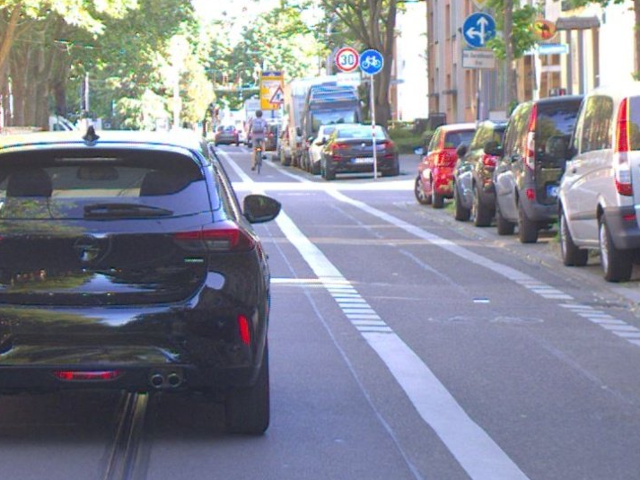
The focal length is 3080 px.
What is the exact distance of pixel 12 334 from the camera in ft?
44.5

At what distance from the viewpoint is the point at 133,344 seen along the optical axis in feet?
44.6

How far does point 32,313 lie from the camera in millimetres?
13746

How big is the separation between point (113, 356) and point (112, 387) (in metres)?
0.16

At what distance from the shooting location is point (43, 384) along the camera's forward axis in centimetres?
1367

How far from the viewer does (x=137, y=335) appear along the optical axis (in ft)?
44.6

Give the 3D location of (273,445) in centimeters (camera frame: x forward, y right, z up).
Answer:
(1421, -22, -94)

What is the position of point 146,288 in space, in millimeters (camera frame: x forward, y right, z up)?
(13702, -773, -217)

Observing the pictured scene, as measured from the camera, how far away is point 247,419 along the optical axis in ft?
46.7

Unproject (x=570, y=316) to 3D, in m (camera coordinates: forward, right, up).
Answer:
(24.83, 2.01, -0.61)

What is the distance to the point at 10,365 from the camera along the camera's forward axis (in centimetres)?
1365

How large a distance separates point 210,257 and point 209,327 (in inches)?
12.5

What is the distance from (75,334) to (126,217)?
58 centimetres

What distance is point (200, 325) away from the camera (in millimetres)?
13810

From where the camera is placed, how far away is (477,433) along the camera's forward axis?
15448 mm
